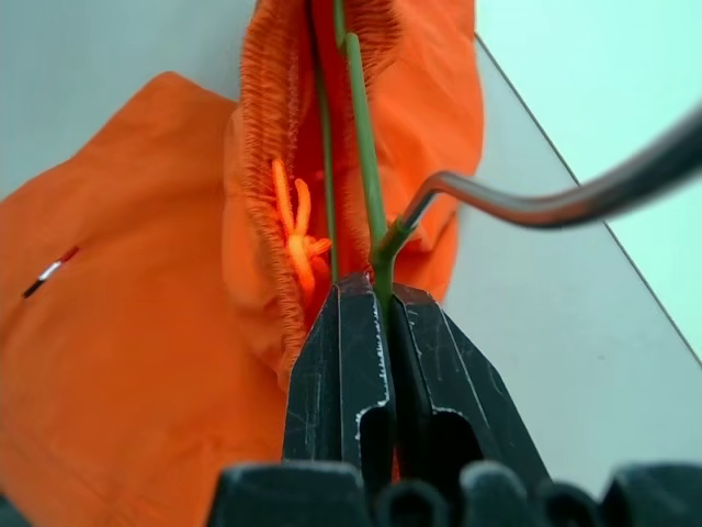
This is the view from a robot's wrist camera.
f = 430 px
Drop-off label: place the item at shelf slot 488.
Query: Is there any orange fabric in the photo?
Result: Yes, there is.
Query: Under 56 cm from the camera, pixel (x=169, y=203)?
Result: Yes.
Query: From where this photo was taken, how far away is the knotted orange drawstring at pixel (x=295, y=226)?
Result: From the viewpoint of this photo, the knotted orange drawstring at pixel (x=295, y=226) is 13.8 cm away.
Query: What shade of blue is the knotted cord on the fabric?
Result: It isn't blue; it's bright orange.
Query: I'd like to know which is nearer the camera: pixel (x=637, y=203) or the small tag at pixel (x=47, y=273).
Result: Between pixel (x=637, y=203) and the small tag at pixel (x=47, y=273), the one closer to the camera is pixel (x=637, y=203).
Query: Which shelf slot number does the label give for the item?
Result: The label gives shelf slot 488.
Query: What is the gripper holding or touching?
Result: A green-coated part of a bent metal hook or wire.
Query: Depth comparison between pixel (x=190, y=500) and pixel (x=284, y=258): which is farther?
Result: In terms of distance to the camera, between pixel (x=190, y=500) and pixel (x=284, y=258) the larger belongs to pixel (x=190, y=500).
